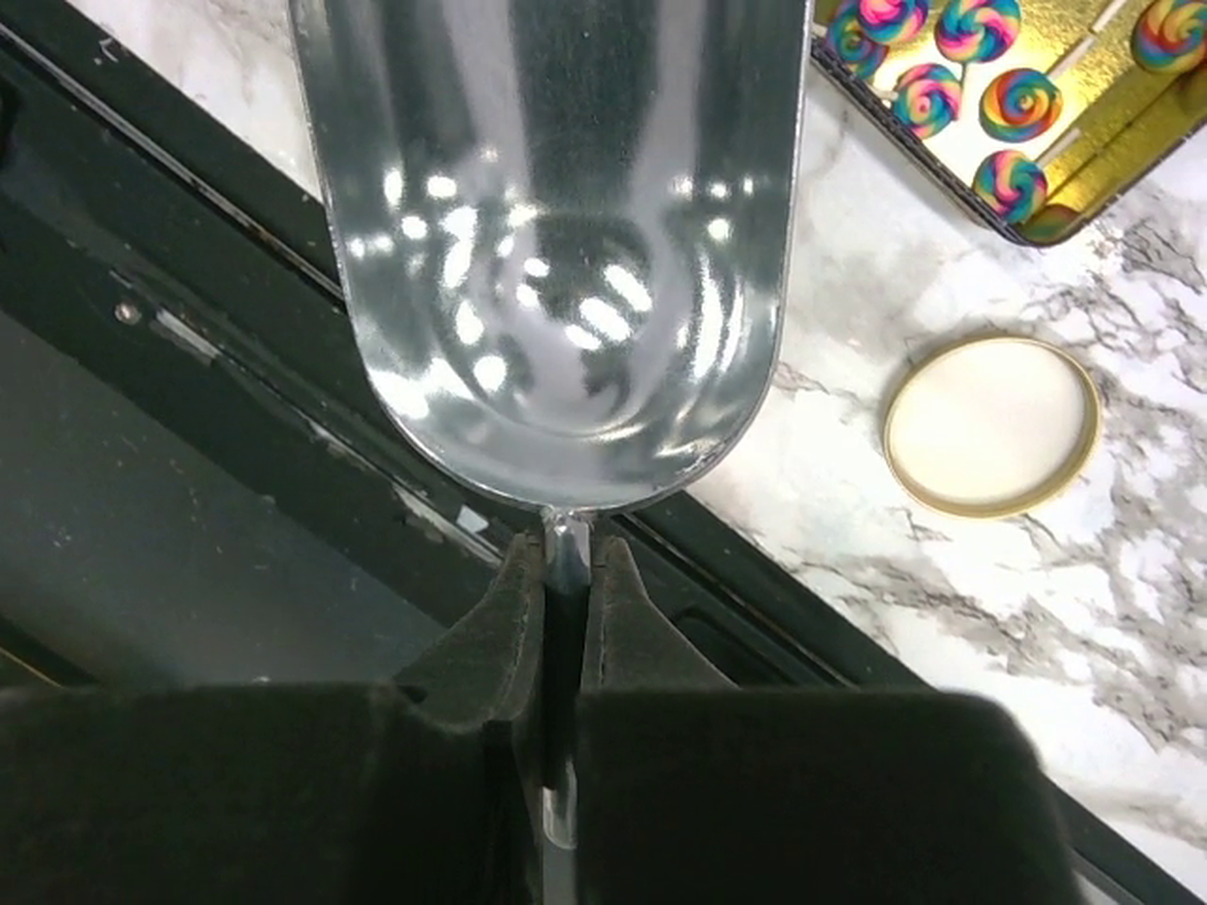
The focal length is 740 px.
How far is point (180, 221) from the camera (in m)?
0.357
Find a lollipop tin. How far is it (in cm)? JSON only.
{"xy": [1038, 104], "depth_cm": 26.3}
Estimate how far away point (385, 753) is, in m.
0.037
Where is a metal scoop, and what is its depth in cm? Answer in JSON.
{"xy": [559, 174], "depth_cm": 10.1}
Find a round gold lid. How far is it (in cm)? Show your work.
Pixel: (994, 423)
Opposite edges: (885, 427), (1098, 427)
Size in pixels = 1098 - 885 = 213 px
Real size ≈ 8.8 cm
Depth = focal length · real size / size in pixels = 740 · 8.8 / 213 = 30.6 cm
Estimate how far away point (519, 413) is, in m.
0.107
